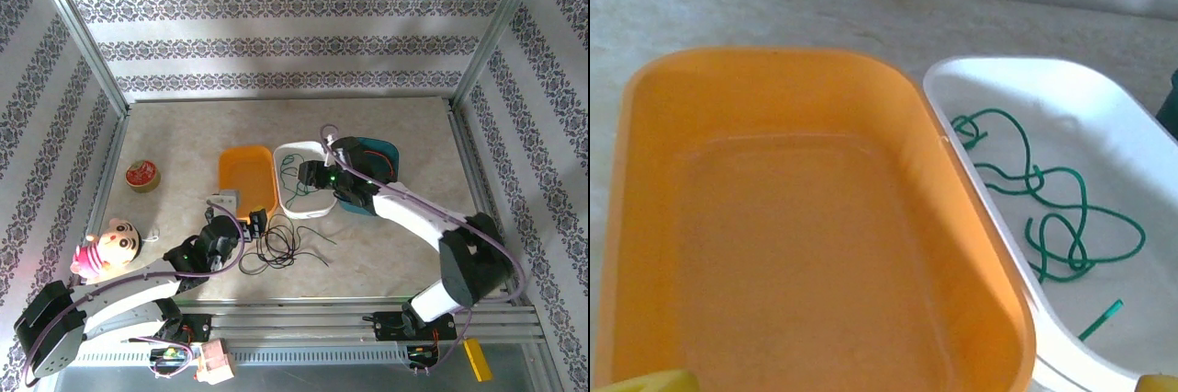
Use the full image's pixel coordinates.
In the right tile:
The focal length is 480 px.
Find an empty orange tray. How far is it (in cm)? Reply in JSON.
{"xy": [647, 208], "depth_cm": 22.8}
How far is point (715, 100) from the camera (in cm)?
28.9
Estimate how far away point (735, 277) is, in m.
0.254
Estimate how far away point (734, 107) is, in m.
0.298
